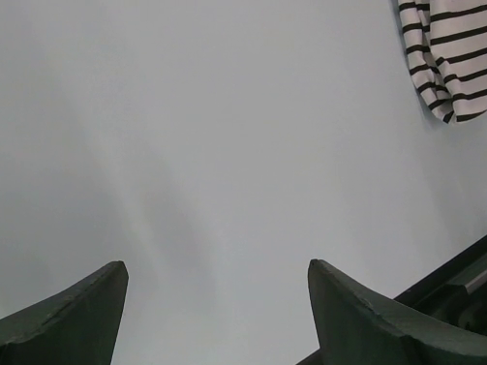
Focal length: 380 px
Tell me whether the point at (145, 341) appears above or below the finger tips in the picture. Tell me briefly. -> The point at (145, 341) appears below the finger tips in the picture.
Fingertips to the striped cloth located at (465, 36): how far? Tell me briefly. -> It measures 35.1 cm.
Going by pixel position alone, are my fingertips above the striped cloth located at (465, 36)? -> No.
